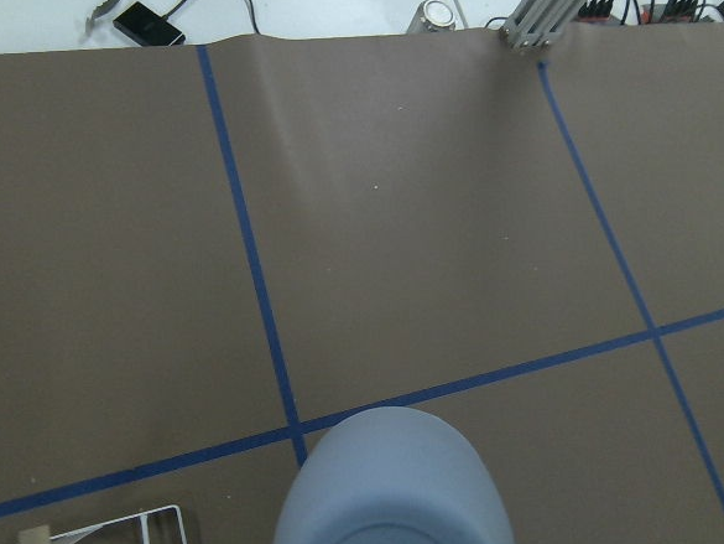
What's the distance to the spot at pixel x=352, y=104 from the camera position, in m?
~0.617 m
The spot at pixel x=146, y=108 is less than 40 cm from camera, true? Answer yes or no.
no
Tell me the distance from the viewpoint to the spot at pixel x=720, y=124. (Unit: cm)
~76.4 cm
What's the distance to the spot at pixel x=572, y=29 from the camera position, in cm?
~74.5 cm
